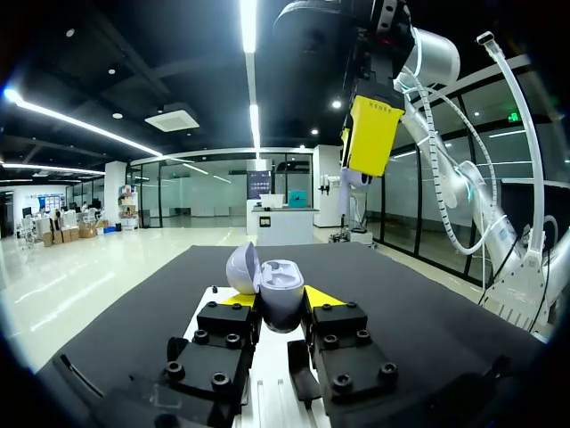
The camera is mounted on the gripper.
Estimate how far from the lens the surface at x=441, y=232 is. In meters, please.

1.957

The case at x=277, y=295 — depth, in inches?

4.2

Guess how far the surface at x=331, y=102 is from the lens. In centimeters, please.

297.4

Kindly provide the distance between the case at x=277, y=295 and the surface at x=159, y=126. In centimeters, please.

423.2

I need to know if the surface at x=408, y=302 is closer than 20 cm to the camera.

no

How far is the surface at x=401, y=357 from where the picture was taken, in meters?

0.143

